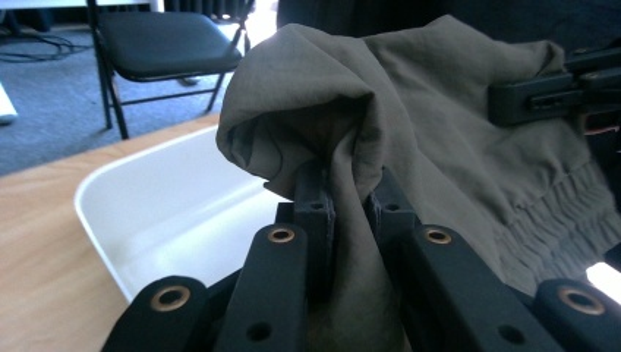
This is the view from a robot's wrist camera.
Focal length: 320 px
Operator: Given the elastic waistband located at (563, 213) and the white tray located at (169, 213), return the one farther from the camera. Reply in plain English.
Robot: Probably the white tray.
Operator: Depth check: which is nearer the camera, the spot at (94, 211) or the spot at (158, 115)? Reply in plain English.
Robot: Going with the spot at (94, 211).
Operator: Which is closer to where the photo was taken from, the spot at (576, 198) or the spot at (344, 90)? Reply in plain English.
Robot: Going with the spot at (344, 90).
